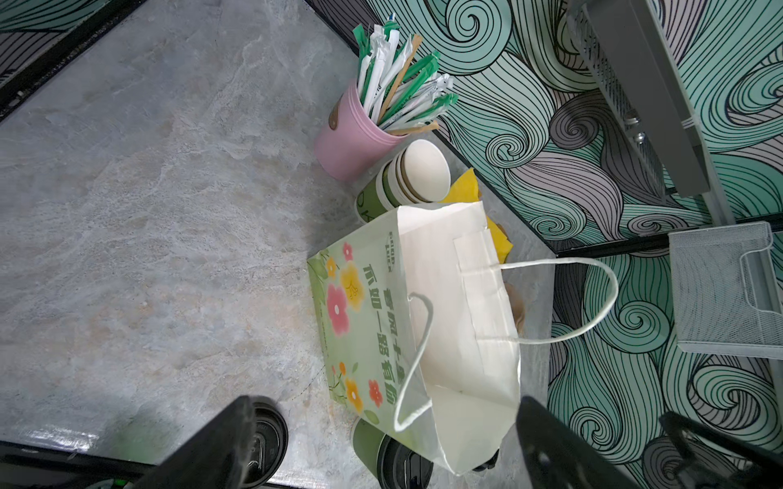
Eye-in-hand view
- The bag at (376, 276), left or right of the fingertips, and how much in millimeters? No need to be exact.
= 10 to the left
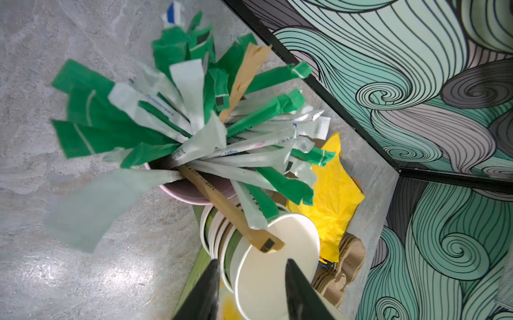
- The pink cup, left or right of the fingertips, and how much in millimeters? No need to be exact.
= 55 to the left
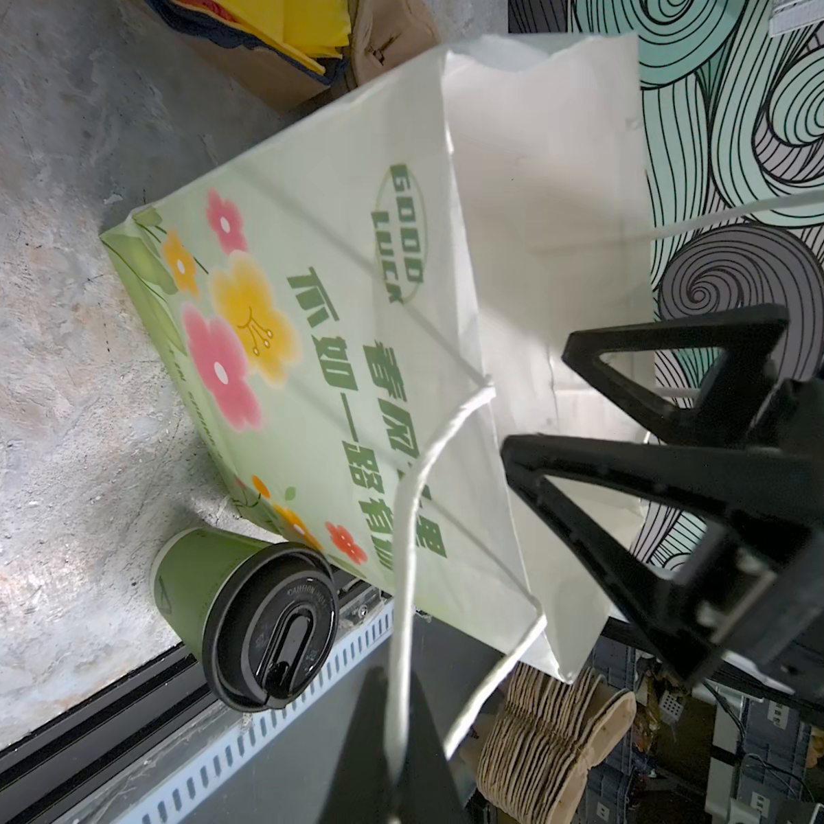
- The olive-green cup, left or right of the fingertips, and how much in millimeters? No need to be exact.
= 76 to the left
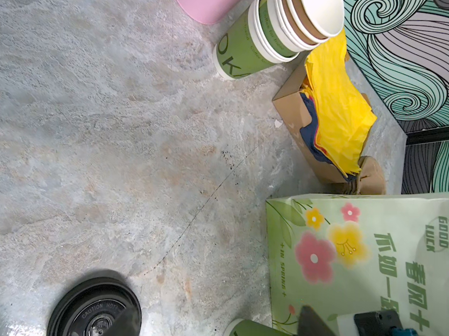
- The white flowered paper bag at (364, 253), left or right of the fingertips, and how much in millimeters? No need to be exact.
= 176 to the right
